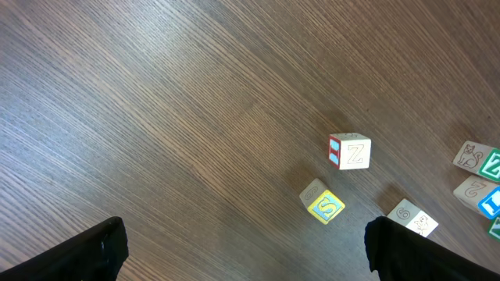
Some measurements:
To grasp the yellow cube at 324,204, the jaws have to slide right.
The distance from the camera to the yellow cube at 324,204 is 25.3 centimeters.
